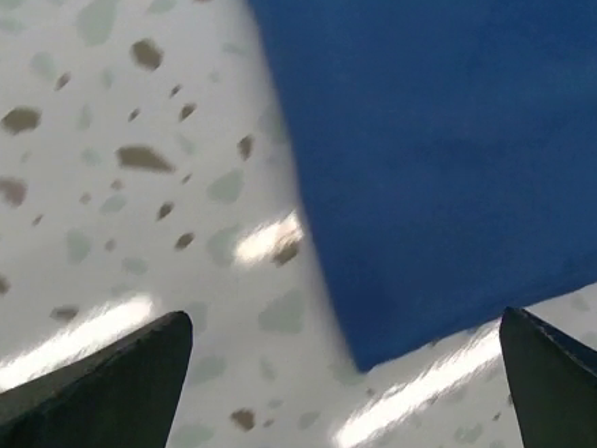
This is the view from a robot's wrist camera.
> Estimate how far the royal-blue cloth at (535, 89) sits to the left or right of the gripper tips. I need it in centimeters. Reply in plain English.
Relative to the jaws, the side-to-side position of the royal-blue cloth at (535, 89) is 9.6 centimeters to the right.
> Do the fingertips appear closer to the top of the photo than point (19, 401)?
Yes.
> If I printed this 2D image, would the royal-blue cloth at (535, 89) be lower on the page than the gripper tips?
No.
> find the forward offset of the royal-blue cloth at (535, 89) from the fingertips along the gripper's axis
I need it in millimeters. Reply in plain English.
Along where the gripper points, the separation between its tips and the royal-blue cloth at (535, 89) is 167 millimeters.
